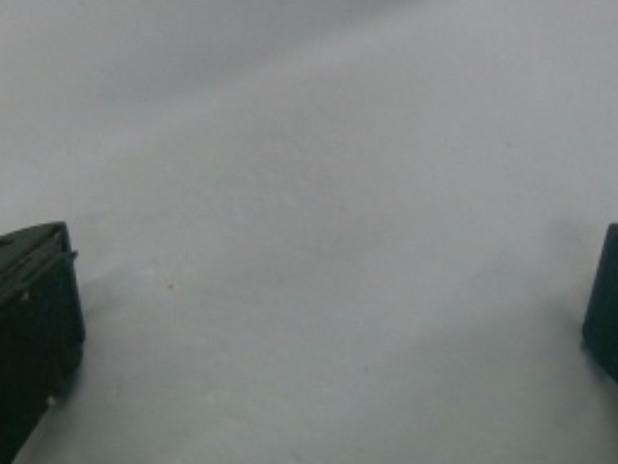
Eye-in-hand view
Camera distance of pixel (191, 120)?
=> It's roughly 4.6 in from the lens.
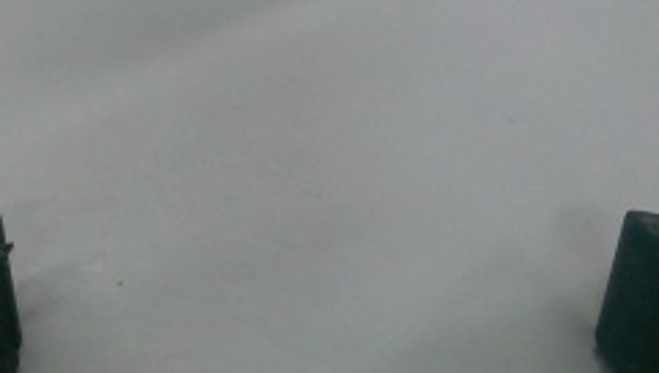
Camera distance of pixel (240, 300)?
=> It's roughly 3.9 in from the lens.
